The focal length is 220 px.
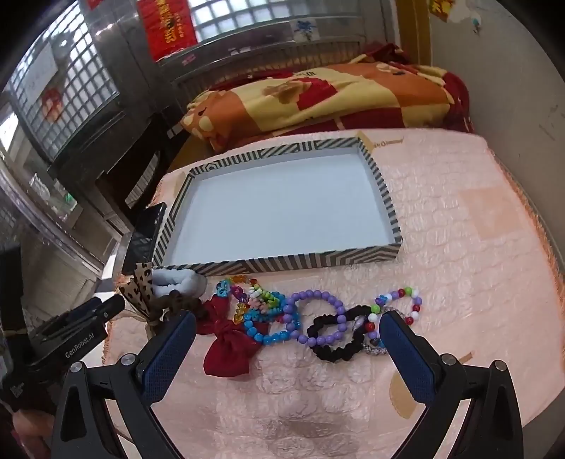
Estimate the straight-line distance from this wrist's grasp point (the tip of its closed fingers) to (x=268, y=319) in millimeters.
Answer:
109

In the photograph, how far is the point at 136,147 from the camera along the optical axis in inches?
17.55

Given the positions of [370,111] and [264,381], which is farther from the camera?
[370,111]

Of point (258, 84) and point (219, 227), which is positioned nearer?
point (219, 227)

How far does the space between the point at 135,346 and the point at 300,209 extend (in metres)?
0.323

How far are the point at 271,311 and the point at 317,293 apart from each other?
5.4cm

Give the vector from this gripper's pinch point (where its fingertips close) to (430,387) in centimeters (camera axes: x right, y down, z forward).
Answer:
(4.9, 1.1, -7.8)

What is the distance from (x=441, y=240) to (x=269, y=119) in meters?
0.365

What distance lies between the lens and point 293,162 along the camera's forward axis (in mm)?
364

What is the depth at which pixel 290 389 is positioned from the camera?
187 millimetres

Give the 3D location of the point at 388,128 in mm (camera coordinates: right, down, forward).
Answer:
(210, -248, 357)

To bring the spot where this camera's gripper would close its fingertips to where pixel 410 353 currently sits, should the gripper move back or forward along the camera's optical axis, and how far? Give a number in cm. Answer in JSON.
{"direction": "back", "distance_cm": 5.9}

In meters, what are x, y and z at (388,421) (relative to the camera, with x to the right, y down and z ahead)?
(0.101, 0.168, 0.145)

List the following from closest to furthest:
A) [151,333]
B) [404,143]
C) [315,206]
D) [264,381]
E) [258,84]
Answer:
[264,381]
[151,333]
[315,206]
[404,143]
[258,84]

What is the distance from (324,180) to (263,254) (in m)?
0.153

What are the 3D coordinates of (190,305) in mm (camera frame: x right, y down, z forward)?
(-103, 60, 216)

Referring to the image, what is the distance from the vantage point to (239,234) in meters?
0.307

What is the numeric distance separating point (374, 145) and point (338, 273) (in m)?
0.266

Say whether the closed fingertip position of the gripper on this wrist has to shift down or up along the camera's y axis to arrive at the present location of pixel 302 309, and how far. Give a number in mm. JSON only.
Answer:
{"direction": "down", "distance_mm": 28}

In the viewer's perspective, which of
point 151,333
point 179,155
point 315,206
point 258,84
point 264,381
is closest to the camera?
point 264,381

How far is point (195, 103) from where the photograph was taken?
470 mm

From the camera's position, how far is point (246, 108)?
1.137 feet

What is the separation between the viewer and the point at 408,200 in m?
0.280

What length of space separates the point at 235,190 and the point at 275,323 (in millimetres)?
238

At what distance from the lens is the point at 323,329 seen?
0.215 metres

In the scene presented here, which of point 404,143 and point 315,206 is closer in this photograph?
point 315,206

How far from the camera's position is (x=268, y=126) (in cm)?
38.3
